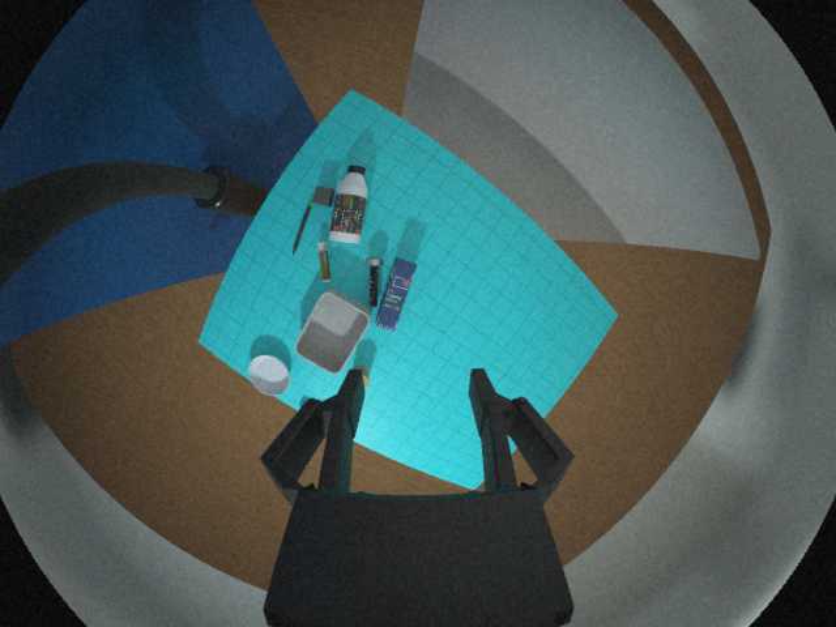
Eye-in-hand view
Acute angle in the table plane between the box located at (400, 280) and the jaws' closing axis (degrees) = 71
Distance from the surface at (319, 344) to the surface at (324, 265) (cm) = 15
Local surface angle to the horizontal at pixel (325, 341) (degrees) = 0
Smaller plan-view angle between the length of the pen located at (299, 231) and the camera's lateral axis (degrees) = 69
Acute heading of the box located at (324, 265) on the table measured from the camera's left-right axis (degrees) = 84
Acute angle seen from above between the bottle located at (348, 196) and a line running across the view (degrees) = 80
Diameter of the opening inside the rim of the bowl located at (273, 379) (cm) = 9
